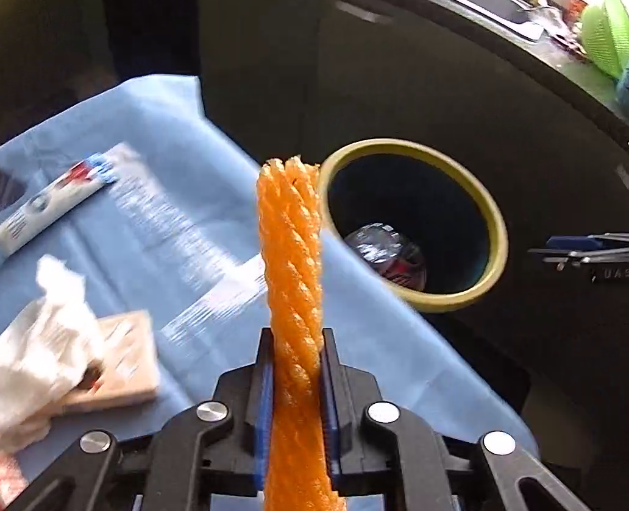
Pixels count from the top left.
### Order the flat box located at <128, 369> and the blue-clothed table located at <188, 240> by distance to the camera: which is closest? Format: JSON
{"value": "flat box"}

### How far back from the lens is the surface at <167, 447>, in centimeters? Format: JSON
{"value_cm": 6}

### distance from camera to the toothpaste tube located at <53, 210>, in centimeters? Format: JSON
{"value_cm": 25}

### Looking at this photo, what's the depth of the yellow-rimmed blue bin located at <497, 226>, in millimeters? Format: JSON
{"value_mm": 410}

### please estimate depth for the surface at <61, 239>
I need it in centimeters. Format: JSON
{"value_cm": 26}

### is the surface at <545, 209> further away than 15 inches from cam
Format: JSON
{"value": true}

